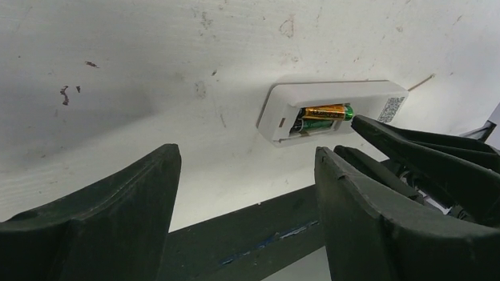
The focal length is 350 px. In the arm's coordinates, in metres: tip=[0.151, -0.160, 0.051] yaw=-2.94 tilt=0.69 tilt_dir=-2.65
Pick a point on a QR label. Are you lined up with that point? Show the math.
QR label: at (393, 103)
Where the gripper would land if it went straight down: (193, 98)
Gap right in the picture ≈ 0.164 m
Gap up in the picture ≈ -0.070 m
Picture right, in the arm's axes = (cos(yaw), sin(yaw)) = (cos(-2.94), sin(-2.94)) = (-0.980, -0.200)
Picture up, in the arm's axes = (-sin(yaw), cos(yaw)) = (0.200, -0.980)
Move = gap right × picture right + gap up × picture up = 0.164 × (-0.980, -0.200) + (-0.070) × (0.200, -0.980) = (-0.175, 0.036) m
Goal = tip + move = (0.151, -0.160) + (-0.175, 0.036) = (-0.024, -0.124) m
Length of the move = √((-0.175)² + 0.036²) = 0.179 m
Lined up (within 0.02 m)? 0.179 ≥ 0.02, so no
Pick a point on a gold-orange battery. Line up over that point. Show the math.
Gold-orange battery: at (334, 111)
Where the gripper would land if it went straight down: (193, 98)
Gap right in the picture ≈ 0.086 m
Gap up in the picture ≈ -0.038 m
Picture right, in the arm's axes = (cos(yaw), sin(yaw)) = (cos(-2.94), sin(-2.94)) = (-0.980, -0.200)
Picture up, in the arm's axes = (-sin(yaw), cos(yaw)) = (0.200, -0.980)
Move = gap right × picture right + gap up × picture up = 0.086 × (-0.980, -0.200) + (-0.038) × (0.200, -0.980) = (-0.092, 0.020) m
Goal = tip + move = (0.151, -0.160) + (-0.092, 0.020) = (0.059, -0.140) m
Length of the move = √((-0.092)² + 0.020²) = 0.094 m
Lined up before the move (within 0.02 m)? 0.094 ≥ 0.02, so no
